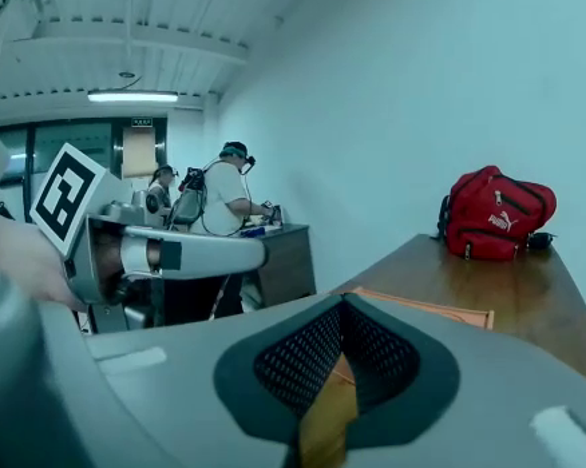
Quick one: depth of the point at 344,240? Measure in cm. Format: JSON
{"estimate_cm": 132.8}

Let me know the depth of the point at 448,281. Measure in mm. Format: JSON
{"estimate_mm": 428}

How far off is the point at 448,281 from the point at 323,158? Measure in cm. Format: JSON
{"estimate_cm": 112.7}

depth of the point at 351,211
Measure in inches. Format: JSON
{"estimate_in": 48.2}

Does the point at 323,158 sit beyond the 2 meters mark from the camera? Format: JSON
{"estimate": false}

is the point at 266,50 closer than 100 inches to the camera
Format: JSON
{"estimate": true}

